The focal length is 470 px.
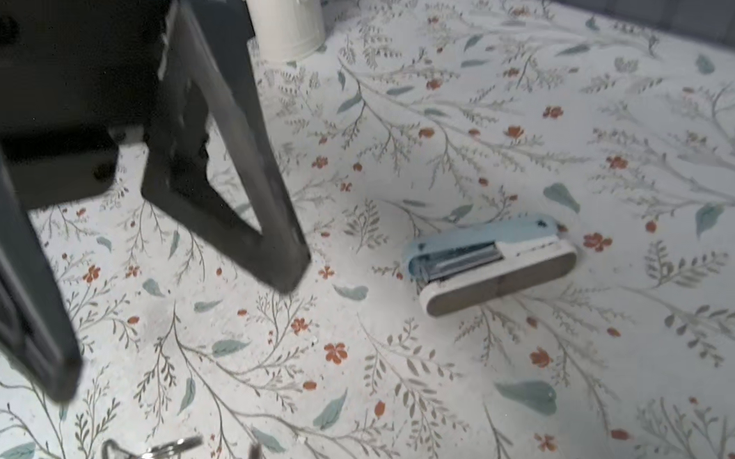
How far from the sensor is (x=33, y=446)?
1.013 ft

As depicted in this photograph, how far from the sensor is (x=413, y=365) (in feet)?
1.09

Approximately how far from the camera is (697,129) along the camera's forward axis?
1.452 feet

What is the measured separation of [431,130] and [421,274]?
0.575ft

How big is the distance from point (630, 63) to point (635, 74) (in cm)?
1.6

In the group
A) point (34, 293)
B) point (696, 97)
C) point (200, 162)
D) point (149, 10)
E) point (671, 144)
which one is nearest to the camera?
point (34, 293)

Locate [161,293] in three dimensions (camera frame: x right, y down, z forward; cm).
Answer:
(-18.5, 5.4, 38.9)

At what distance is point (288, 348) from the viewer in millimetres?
347

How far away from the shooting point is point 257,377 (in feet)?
1.09

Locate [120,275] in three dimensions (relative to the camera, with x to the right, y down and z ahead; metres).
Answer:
(-0.236, 0.041, 0.406)

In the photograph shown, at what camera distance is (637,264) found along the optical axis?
36.9 cm

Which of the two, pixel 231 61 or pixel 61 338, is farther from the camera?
pixel 231 61

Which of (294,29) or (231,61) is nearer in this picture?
(231,61)

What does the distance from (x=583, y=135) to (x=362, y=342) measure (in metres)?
0.26

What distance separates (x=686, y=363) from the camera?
1.065 feet

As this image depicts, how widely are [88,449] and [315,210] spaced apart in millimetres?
260

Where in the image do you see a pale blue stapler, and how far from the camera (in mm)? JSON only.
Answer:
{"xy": [491, 262], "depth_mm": 349}

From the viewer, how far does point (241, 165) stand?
0.395 feet
